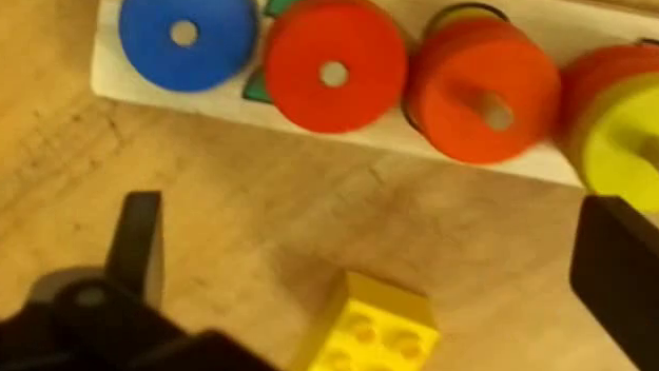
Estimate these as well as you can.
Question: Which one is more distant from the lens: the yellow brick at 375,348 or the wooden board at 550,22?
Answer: The yellow brick

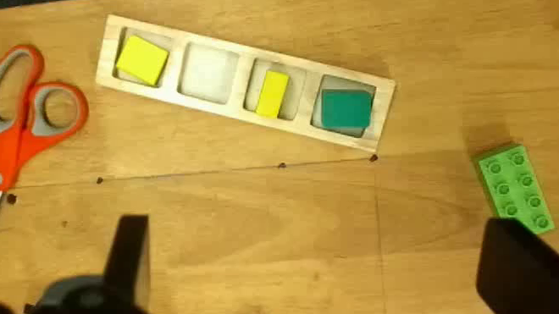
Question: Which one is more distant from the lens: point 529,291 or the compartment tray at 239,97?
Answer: The compartment tray at 239,97

